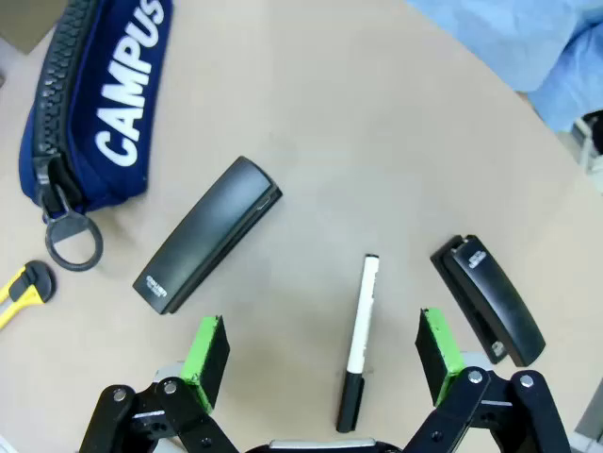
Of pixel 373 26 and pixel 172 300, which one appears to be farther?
pixel 373 26

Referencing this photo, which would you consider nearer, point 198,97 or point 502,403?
point 502,403

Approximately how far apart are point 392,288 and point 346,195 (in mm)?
78

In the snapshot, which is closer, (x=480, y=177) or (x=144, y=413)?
(x=144, y=413)

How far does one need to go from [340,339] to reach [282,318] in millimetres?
46

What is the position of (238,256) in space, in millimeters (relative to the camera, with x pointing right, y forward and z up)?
(-45, 243, -16)

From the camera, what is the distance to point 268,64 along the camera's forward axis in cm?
26.0

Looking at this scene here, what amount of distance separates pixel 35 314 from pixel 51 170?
0.470 feet

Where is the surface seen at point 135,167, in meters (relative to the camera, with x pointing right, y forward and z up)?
(-0.121, 0.227, 0.048)

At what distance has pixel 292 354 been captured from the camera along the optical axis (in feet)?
0.789

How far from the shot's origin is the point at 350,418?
23.2cm

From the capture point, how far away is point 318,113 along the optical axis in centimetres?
26.0

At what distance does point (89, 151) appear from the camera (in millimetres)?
188

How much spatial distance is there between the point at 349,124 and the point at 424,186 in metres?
0.078

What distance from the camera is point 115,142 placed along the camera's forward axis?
211 millimetres

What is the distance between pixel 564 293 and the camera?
10.69 inches

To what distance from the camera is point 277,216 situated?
0.249 meters
